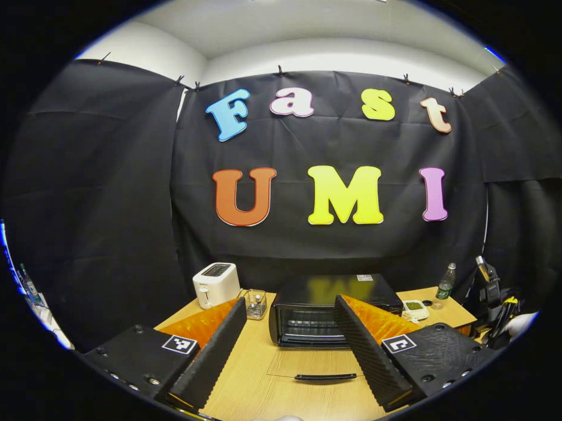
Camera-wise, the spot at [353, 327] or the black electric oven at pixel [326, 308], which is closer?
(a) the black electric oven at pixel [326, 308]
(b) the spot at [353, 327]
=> b
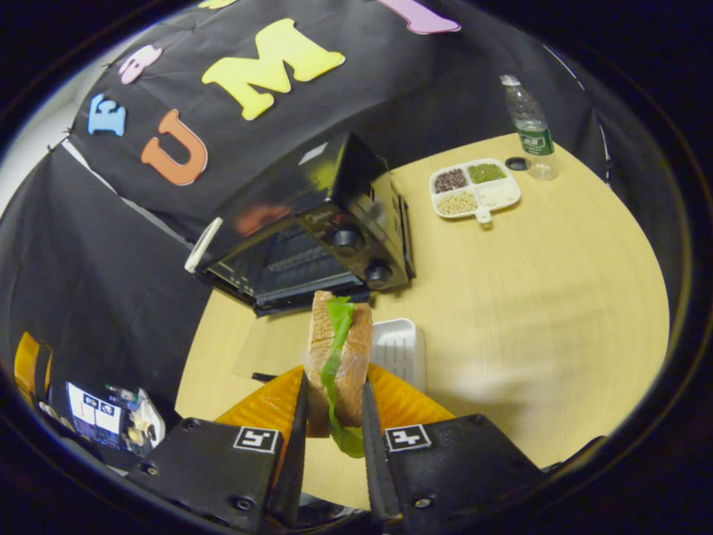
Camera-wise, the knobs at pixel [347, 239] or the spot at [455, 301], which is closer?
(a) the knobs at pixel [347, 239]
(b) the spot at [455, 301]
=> a
